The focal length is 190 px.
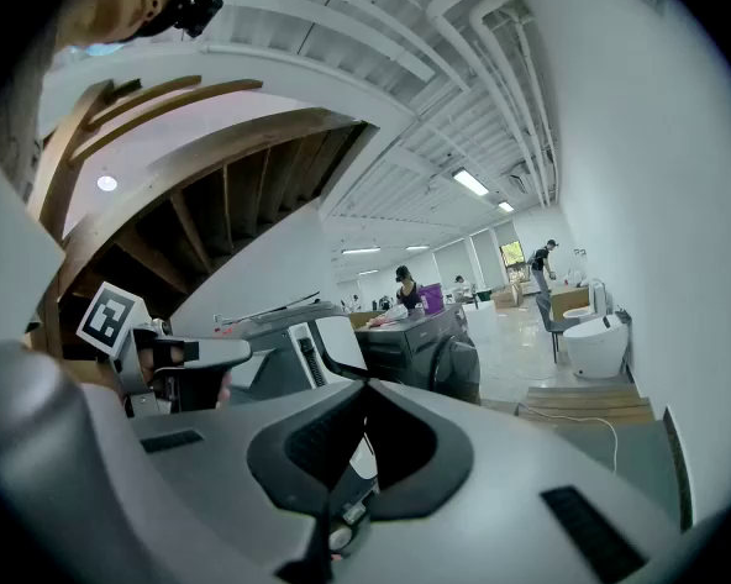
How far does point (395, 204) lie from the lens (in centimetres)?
326.9

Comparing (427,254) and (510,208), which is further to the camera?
(427,254)

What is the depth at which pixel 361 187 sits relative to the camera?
248.8 cm

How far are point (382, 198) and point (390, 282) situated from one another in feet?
9.368

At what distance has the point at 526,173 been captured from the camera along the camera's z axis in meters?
2.189

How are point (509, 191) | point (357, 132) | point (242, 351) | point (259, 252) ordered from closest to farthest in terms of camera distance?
1. point (242, 351)
2. point (357, 132)
3. point (259, 252)
4. point (509, 191)

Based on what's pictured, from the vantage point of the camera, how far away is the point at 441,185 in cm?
287.5

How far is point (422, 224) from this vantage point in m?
4.497

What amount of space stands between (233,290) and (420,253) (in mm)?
4796

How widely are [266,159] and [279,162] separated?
0.315 metres

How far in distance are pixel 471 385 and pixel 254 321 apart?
50.93 inches

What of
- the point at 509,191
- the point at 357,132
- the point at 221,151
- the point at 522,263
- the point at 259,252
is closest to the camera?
the point at 221,151

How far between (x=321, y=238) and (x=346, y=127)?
4.423 ft

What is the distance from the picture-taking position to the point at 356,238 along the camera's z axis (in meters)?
4.337

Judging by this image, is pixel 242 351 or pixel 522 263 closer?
pixel 242 351

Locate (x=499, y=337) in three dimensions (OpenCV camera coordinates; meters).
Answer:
(2.342, 0.805, 2.798)

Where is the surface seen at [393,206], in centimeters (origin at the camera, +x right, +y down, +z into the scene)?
(52.3, -162.6, 335.1)

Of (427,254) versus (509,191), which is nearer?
(509,191)

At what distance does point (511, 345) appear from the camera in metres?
2.384

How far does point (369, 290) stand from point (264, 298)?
4.353 m

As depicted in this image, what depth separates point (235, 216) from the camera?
1.303 metres

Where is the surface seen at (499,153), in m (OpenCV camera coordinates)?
(1.969, -2.057, 2.015)

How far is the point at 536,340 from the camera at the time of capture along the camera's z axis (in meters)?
2.170
